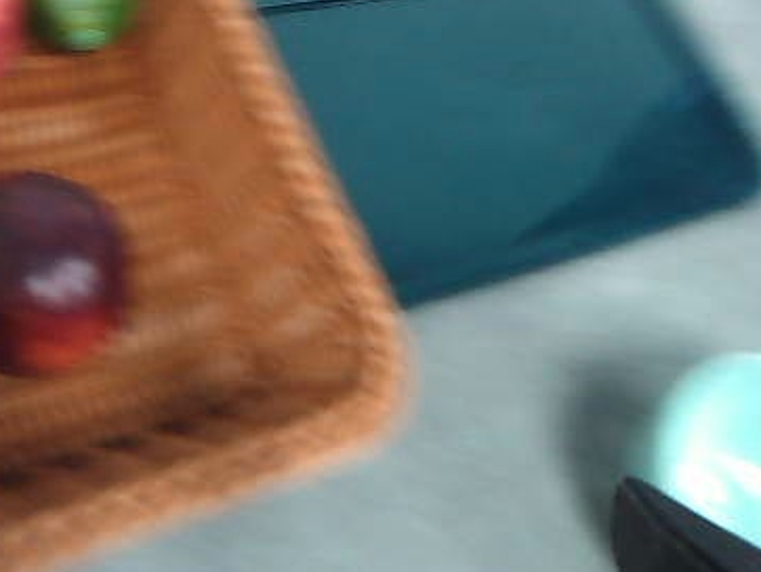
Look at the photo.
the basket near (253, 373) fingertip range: 0.23 meters
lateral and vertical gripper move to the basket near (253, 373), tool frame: left by 0.01 meters, then down by 0.08 meters
